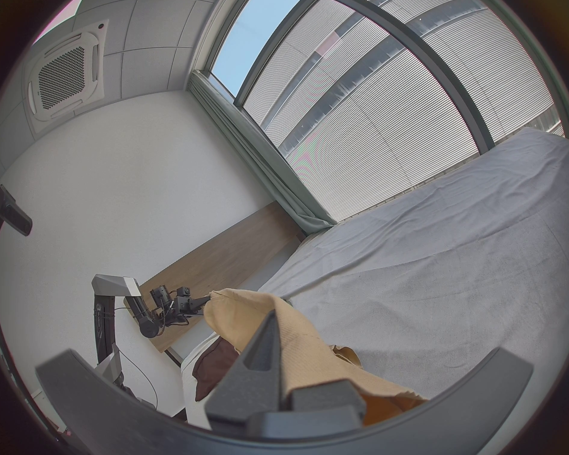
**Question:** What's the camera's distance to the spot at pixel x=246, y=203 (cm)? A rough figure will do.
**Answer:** The camera is 138 centimetres from the spot at pixel x=246, y=203.

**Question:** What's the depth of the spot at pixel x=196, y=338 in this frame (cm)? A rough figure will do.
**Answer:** It's about 75 centimetres away.

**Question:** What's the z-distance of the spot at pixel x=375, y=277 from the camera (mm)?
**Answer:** It's about 435 millimetres away.

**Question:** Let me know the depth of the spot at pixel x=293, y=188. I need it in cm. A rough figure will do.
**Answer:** Around 133 centimetres.

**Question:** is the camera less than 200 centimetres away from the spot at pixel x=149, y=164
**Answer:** yep

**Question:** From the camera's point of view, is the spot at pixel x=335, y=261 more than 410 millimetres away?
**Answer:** yep

